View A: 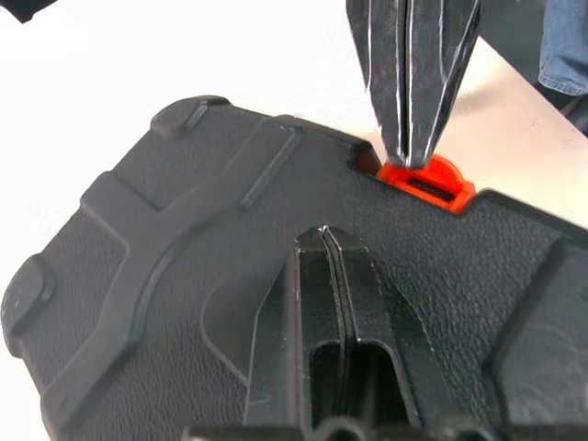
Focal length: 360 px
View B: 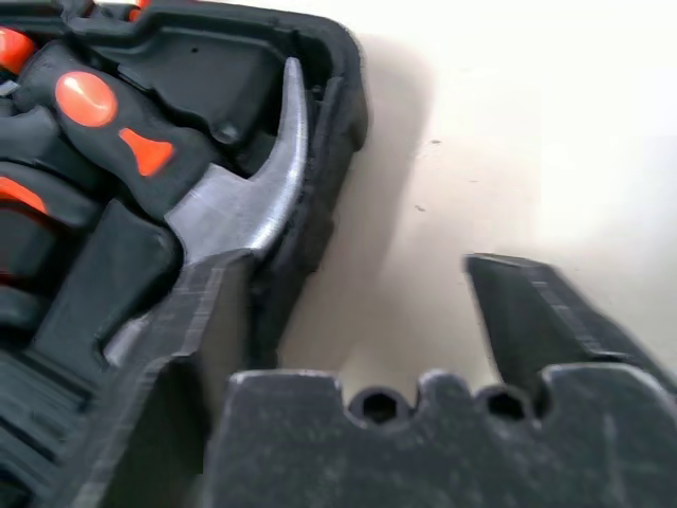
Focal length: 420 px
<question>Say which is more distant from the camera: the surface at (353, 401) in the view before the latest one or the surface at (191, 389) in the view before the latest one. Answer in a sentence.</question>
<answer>The surface at (191, 389) in the view before the latest one sits farther back.</answer>
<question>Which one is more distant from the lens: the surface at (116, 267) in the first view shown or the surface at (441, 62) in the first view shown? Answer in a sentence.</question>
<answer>That would be the surface at (116, 267) in the first view shown.</answer>
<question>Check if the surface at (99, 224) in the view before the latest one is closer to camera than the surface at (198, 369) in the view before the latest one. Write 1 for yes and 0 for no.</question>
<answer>0</answer>
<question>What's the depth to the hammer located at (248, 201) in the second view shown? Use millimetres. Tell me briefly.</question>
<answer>117 mm, roughly.</answer>
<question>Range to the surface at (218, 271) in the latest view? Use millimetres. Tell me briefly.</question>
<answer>Roughly 80 mm.</answer>
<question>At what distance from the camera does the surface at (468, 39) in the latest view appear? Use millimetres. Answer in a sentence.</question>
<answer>It's about 138 mm away.</answer>
